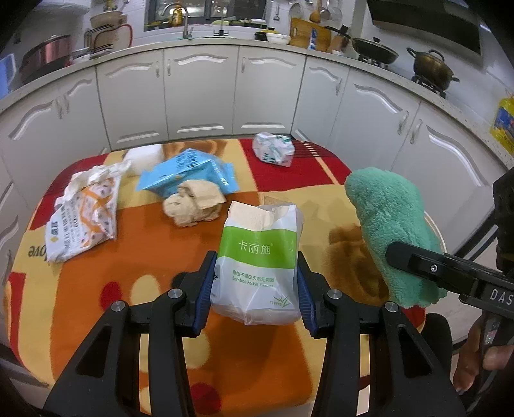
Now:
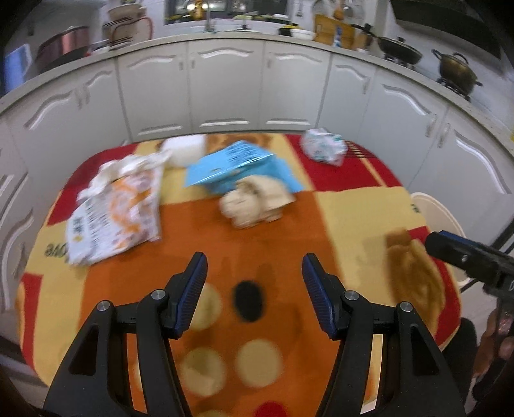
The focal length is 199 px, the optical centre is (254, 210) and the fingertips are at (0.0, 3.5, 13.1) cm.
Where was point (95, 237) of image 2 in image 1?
[68, 238]
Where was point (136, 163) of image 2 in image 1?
[100, 173]
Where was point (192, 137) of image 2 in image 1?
[153, 147]
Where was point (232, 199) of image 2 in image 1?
[171, 201]
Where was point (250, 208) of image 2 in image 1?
[186, 209]
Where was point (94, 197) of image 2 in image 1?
[67, 203]
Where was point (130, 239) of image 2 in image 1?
[92, 238]
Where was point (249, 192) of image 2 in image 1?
[185, 195]
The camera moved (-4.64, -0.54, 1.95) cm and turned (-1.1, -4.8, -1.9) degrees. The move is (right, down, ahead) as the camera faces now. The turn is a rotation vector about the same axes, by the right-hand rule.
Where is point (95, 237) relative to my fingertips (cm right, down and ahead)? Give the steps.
In image 1: (68, 238)
Lens distortion: too large to triangulate
Depth ≈ 16.0 cm
Right of the camera ≈ -17.0 cm
Down from the camera ≈ 2.9 cm
Offset = (right, down, depth) − fingertips = (-17.0, 2.9, 16.0) − (0.0, 3.5, 13.1) = (-17.0, -0.6, 2.9) cm
Would the fingertips close on that exact spot? no
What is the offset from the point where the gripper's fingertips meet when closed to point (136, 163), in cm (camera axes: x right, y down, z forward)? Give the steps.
In image 1: (100, 173)
Lens distortion: too large to triangulate
Depth ≈ 18.5 cm
Right of the camera ≈ -12.9 cm
Down from the camera ≈ -5.1 cm
Offset = (right, down, depth) − fingertips = (-12.9, -5.1, 18.5) − (0.0, 3.5, 13.1) = (-12.9, -8.6, 5.4) cm
Would the fingertips close on that exact spot? no
